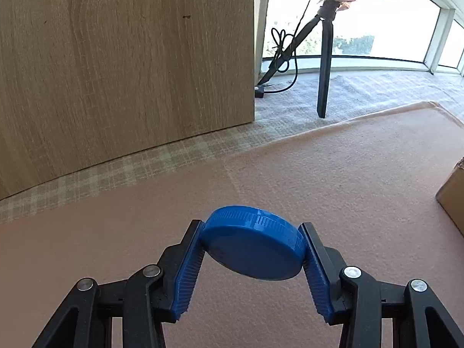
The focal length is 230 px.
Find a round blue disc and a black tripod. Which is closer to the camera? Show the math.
Round blue disc: pixel (253, 242), depth ≈ 9.0 cm
Black tripod: pixel (325, 15), depth ≈ 31.7 cm
Depths: 9.0 < 31.7
Answer: round blue disc
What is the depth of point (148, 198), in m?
0.23
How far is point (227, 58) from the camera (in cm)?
26.2
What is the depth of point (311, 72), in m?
0.49
